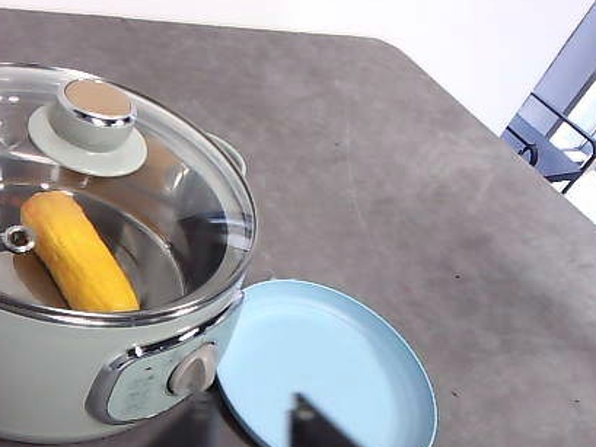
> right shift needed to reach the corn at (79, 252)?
no
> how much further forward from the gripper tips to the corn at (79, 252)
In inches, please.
approximately 12.1in
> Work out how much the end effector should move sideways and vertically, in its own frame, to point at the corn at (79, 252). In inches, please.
4.6in to the left / 2.6in down
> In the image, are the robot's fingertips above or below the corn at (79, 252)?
below
